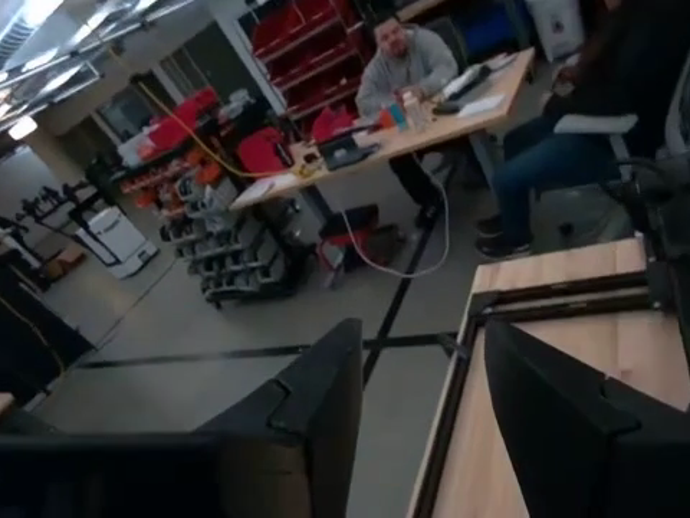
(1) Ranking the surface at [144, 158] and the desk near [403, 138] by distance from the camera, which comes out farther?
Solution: the surface at [144, 158]
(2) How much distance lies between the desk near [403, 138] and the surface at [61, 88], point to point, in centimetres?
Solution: approximately 497.3 centimetres
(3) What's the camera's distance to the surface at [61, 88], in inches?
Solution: approximately 219.4 inches
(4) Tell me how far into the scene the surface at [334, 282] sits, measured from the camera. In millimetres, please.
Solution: approximately 3289 millimetres
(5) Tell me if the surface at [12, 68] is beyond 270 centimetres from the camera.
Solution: yes
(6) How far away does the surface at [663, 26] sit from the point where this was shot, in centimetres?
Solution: approximately 136.4 centimetres
